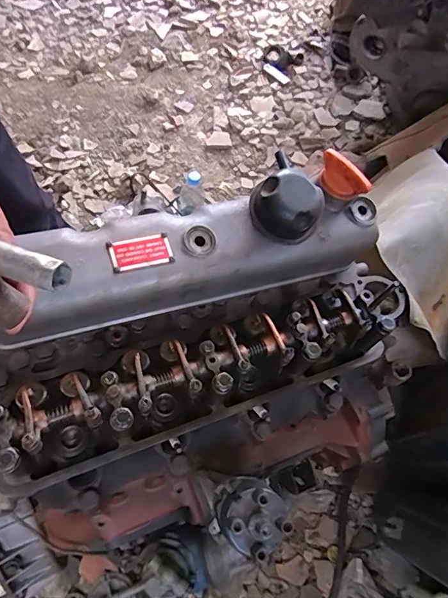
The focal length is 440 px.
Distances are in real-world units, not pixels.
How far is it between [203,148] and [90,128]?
38.7 centimetres

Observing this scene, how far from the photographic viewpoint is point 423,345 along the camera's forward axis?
0.91 metres

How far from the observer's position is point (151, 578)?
0.52 meters

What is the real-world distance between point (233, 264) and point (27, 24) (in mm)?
1759

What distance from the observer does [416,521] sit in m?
0.80

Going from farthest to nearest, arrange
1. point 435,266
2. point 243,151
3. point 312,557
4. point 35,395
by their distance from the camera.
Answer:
point 243,151 → point 312,557 → point 435,266 → point 35,395

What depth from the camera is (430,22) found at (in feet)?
3.69

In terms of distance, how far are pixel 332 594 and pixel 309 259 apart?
0.79 meters

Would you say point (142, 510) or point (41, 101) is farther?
point (41, 101)

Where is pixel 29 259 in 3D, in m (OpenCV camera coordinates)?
(-0.122, -0.025, 0.271)

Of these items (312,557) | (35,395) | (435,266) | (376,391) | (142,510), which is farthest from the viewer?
(312,557)

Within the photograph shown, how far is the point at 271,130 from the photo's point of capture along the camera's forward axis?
1.53m

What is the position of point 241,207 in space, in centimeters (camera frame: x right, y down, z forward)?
(2.0, -11.0, 52.4)

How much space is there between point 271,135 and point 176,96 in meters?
0.37

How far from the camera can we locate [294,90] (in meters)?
1.66

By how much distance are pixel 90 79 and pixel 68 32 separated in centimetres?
29.5

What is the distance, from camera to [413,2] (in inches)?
44.24

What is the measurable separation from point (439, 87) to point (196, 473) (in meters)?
1.28

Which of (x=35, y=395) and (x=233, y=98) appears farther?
(x=233, y=98)

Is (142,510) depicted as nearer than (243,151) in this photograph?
Yes

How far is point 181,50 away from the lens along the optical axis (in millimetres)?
1686

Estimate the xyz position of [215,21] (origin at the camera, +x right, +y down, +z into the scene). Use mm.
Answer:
(-33, -1123, 1781)

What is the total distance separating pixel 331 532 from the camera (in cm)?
98.8
